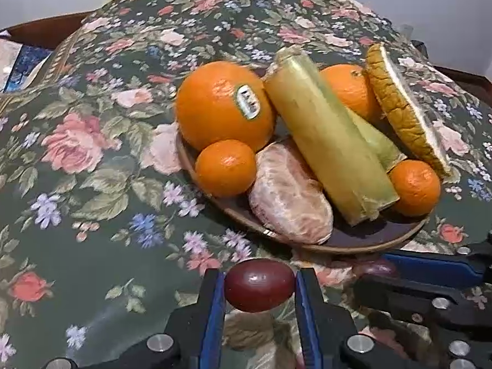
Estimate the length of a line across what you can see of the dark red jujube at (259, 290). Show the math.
True span ≈ 2.0 cm
Endpoints: (259, 258), (259, 312)
Span in pixels = 312 − 258 = 54 px
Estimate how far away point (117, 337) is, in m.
0.13
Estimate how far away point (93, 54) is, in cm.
40.2
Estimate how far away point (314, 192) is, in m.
0.20
